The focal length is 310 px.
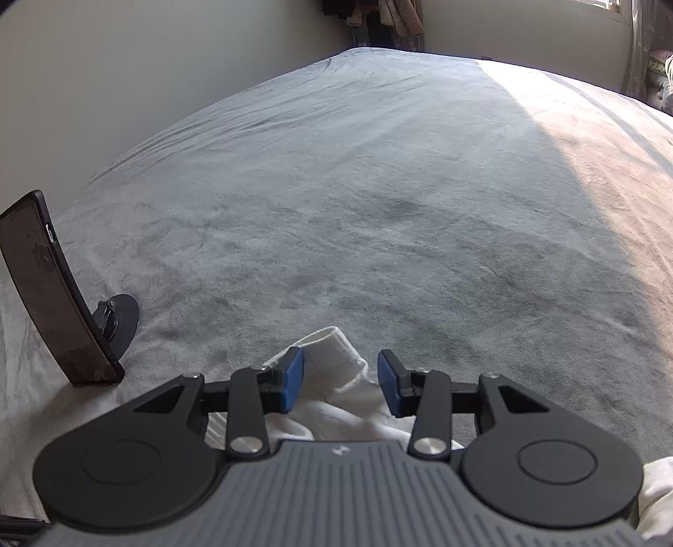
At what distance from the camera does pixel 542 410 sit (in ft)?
0.209

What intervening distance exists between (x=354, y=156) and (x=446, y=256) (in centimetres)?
20.7

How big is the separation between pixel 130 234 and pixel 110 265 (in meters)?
0.062

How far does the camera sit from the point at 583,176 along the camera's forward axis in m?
0.284

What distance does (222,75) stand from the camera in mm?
1331

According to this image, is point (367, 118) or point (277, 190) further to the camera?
point (367, 118)

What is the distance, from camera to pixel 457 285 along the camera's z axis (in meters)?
0.209

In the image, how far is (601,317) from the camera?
6.45 inches

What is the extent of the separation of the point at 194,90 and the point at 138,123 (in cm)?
34.0

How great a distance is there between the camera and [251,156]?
437 millimetres

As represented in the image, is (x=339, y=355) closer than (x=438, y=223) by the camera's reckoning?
Yes

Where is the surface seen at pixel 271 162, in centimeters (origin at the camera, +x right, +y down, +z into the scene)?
(-9.2, -16.3, 40.5)

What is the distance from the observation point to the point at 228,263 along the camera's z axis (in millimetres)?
264

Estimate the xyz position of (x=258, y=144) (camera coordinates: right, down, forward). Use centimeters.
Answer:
(-13.1, -22.3, 47.2)

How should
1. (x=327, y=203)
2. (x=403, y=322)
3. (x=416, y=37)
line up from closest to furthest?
1. (x=403, y=322)
2. (x=327, y=203)
3. (x=416, y=37)

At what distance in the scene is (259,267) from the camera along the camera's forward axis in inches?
10.02

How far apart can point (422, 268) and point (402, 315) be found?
0.147 feet

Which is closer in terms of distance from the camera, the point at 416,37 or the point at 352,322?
the point at 352,322

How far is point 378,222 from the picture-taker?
27.2cm

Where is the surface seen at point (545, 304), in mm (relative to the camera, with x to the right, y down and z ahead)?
(144, 17, 183)

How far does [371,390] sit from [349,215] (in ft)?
0.607

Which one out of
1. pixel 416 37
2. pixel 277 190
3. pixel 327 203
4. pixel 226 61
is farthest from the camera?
pixel 416 37

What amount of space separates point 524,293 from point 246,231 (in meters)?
0.250
